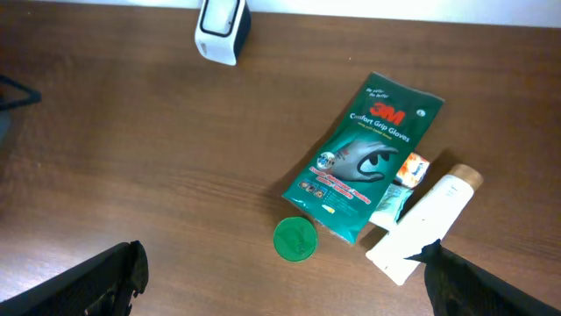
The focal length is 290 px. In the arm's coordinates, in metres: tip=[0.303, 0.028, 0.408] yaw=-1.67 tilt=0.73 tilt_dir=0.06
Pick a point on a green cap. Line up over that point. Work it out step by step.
Green cap: pixel (294, 236)
Where the gripper would land: (310, 247)
Offset right in the picture: about -0.022 m
Offset up in the picture: about 0.015 m
Picture right, in the arm's axes = (cos(yaw), sin(yaw)) = (cos(-1.67), sin(-1.67)) = (-0.099, -0.995)
Picture up, in the arm's axes = (-sin(yaw), cos(yaw)) = (0.995, -0.099)
Move = offset right * picture right + offset up * picture up = -0.022 * (-0.099, -0.995) + 0.015 * (0.995, -0.099) = (0.017, 0.020) m
Target = tip + move = (0.303, 0.028) + (0.017, 0.020) = (0.320, 0.048) m
Length of the move = sqrt(0.017^2 + 0.020^2) = 0.026 m
Already lined up (within 0.02 m)? 0.026 >= 0.02, so no
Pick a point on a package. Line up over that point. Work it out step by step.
Package: pixel (336, 191)
Where the gripper would land: (310, 247)
Offset right in the picture: about 0.043 m
Offset up in the picture: about 0.086 m
Picture right, in the arm's axes = (cos(yaw), sin(yaw)) = (cos(-1.67), sin(-1.67)) = (-0.099, -0.995)
Picture up, in the arm's axes = (-sin(yaw), cos(yaw)) = (0.995, -0.099)
Move = offset right * picture right + offset up * picture up = 0.043 * (-0.099, -0.995) + 0.086 * (0.995, -0.099) = (0.081, -0.051) m
Target = tip + move = (0.303, 0.028) + (0.081, -0.051) = (0.384, -0.023) m
Length of the move = sqrt(0.081^2 + (-0.051)^2) = 0.096 m
Already lined up (within 0.02 m)? 0.096 >= 0.02, so no
